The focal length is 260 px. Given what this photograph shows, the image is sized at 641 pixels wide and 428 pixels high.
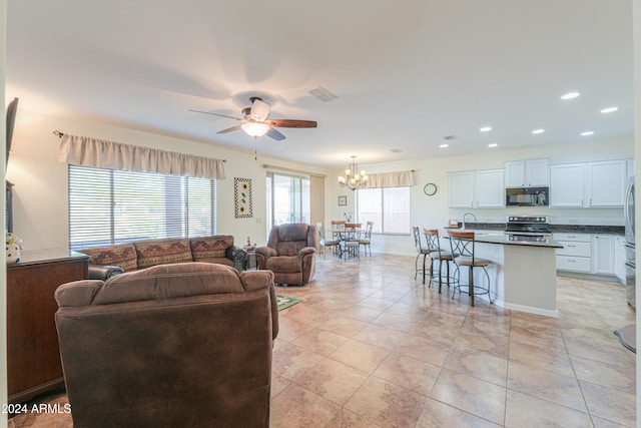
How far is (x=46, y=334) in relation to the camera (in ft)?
5.99

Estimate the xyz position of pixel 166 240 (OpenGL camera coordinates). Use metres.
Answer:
(-2.51, -0.43, -4.20)

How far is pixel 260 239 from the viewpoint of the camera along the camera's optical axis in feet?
20.4

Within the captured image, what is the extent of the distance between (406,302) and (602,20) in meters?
3.26

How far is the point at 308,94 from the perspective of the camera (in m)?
2.90

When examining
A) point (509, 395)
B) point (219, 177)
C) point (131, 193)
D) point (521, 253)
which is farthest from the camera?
point (219, 177)

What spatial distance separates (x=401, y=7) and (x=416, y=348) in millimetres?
2737

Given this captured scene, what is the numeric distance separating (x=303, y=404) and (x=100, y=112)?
4.20m

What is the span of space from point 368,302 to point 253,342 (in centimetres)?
264

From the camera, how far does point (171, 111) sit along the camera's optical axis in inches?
133

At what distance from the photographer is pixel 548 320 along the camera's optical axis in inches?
118

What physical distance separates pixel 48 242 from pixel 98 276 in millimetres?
1512

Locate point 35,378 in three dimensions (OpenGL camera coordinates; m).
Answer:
(-1.98, -1.14, -1.79)

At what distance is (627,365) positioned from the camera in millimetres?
2133

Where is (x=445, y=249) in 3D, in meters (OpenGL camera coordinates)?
(2.44, -0.69, -5.03)

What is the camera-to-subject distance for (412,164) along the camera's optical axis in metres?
6.99

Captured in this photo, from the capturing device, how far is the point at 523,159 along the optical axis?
17.9ft

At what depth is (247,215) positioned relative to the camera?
590 cm

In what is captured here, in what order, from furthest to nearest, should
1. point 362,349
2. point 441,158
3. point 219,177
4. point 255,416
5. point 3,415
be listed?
point 441,158 > point 219,177 > point 362,349 > point 255,416 > point 3,415

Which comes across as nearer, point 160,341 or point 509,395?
point 160,341

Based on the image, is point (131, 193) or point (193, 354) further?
point (131, 193)

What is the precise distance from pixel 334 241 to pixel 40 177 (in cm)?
556

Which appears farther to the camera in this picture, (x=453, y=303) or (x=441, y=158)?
(x=441, y=158)
